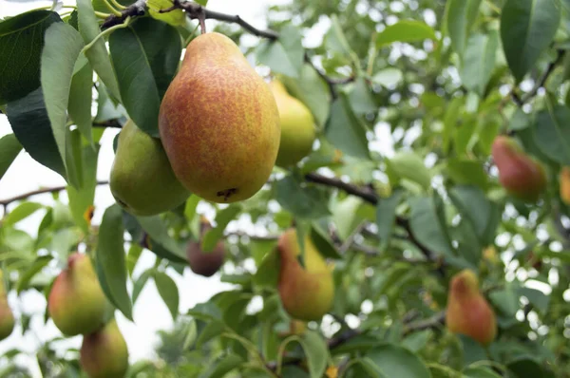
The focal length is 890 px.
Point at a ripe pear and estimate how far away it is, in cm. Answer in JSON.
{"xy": [219, 122], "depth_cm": 52.1}
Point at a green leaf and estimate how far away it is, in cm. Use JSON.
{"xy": [60, 78], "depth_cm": 48.5}
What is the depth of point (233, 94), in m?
0.530
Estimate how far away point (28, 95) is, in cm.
54.0
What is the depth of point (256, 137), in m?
0.529
